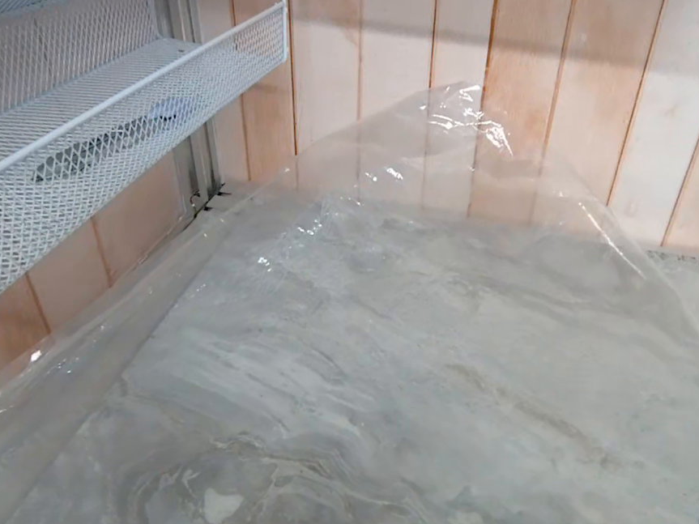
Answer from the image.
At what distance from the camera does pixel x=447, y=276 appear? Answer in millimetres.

448 mm, roughly.

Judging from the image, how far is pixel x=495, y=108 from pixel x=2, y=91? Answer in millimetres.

Estimated: 373 mm.

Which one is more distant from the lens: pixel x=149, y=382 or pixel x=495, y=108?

pixel x=495, y=108

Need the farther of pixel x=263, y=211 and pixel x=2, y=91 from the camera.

That would be pixel x=263, y=211.

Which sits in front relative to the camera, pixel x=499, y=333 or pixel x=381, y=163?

Pixel x=499, y=333 sits closer.

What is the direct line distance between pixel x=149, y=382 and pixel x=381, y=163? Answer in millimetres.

I'd say 286 mm.

